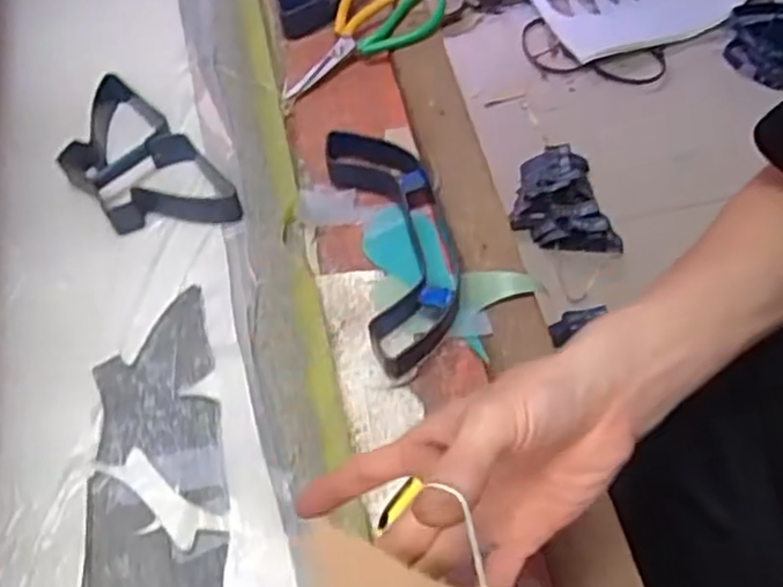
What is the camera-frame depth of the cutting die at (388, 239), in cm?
62.5
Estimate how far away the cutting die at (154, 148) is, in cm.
65.3
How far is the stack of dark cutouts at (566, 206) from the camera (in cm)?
177.5
